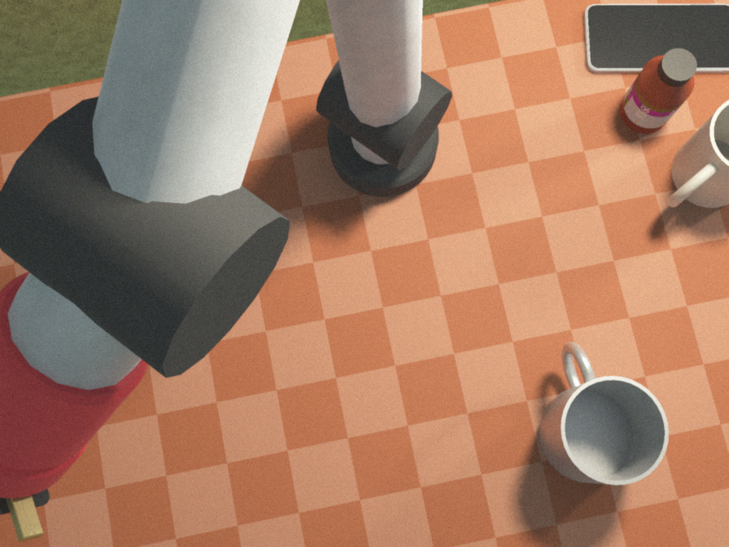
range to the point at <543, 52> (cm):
88.8
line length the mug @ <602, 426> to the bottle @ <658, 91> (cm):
30.1
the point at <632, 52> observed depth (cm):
87.8
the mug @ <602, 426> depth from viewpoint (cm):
80.7
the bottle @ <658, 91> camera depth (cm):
79.2
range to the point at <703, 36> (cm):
88.1
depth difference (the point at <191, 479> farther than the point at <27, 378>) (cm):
42.8
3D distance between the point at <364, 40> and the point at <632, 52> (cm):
41.5
